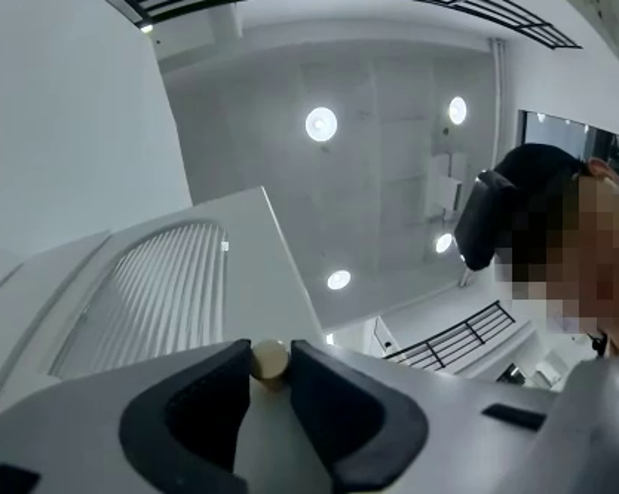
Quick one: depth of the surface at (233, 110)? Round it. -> It's roughly 3.6m from the lens.
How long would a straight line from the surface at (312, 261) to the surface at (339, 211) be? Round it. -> Roughly 1.4m in a straight line.
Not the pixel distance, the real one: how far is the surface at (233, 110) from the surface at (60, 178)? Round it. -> Close to 4.0m.
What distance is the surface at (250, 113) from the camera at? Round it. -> 3.7m, roughly.
